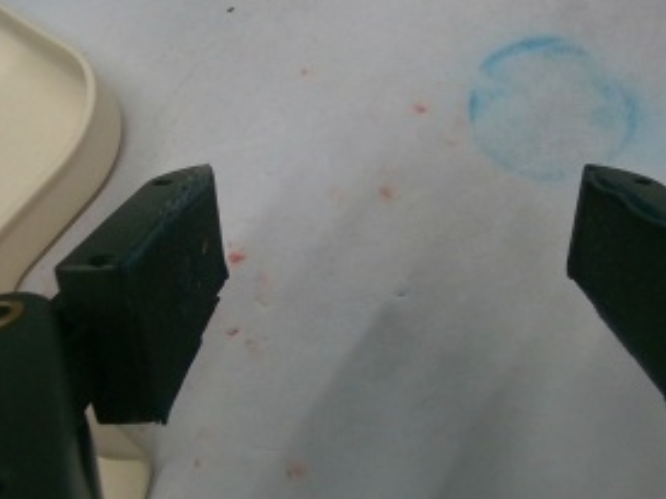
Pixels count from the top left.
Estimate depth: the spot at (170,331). 8.9cm
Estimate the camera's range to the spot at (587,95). 14.3cm
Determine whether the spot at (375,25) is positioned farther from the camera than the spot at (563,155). yep
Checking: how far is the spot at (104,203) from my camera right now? 16.8cm
